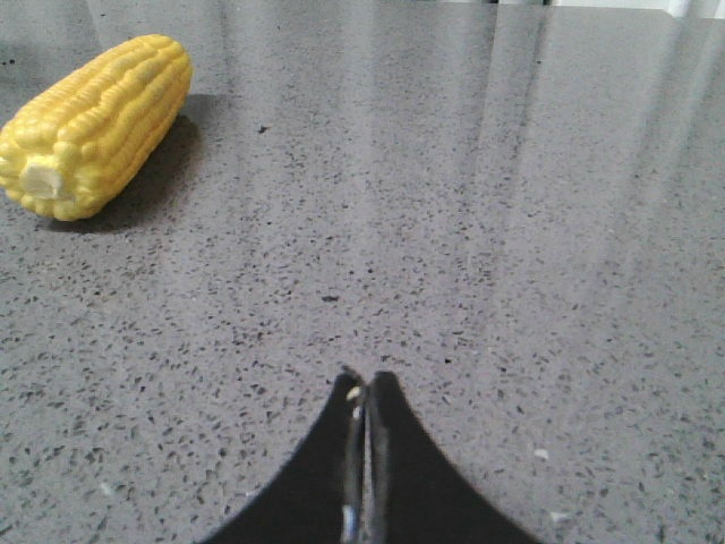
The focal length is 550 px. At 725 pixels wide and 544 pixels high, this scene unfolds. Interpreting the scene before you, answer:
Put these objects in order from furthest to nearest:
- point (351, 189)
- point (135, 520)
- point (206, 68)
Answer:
point (206, 68) → point (351, 189) → point (135, 520)

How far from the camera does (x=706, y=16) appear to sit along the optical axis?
582mm

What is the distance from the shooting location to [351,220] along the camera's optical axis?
9.92 inches

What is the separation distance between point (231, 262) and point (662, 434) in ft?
0.530

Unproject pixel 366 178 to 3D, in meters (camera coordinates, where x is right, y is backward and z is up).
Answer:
(0.000, -0.285, 0.042)

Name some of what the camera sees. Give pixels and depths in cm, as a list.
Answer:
- corn [97, 126]: 22.5 cm

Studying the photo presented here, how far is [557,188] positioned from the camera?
280 mm

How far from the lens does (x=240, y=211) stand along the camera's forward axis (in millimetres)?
255

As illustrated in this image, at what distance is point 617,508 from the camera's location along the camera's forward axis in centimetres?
14.5

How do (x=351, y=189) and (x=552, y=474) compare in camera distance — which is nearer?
(x=552, y=474)

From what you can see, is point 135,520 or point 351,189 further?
point 351,189

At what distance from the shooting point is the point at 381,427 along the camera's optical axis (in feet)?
0.298

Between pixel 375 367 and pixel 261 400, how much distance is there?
0.124 feet

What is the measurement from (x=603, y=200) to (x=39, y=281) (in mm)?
250

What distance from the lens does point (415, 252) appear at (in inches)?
9.21

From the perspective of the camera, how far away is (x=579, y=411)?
169 mm

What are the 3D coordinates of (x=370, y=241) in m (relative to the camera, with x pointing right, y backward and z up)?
(0.002, -0.239, 0.008)

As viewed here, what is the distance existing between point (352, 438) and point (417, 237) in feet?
0.529
